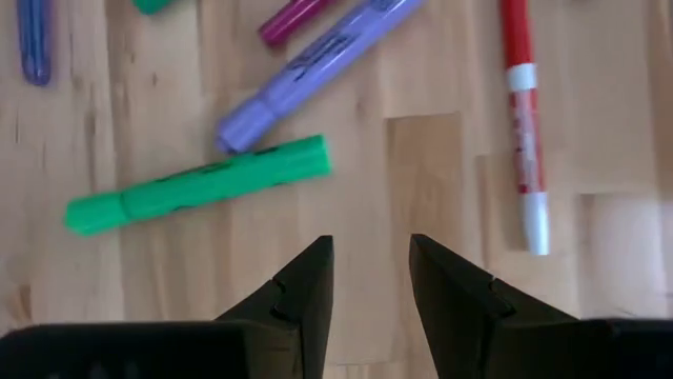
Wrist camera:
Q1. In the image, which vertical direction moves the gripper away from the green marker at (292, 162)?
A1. Down.

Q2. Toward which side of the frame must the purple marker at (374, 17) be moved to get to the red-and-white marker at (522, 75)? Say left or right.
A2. Right.

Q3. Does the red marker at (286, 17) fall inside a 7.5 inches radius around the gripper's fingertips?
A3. Yes.

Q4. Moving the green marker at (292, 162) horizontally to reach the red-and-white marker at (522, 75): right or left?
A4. Right.

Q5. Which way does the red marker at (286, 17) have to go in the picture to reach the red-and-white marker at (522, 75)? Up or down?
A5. Down.

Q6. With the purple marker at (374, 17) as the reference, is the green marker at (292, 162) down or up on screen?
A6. Down.

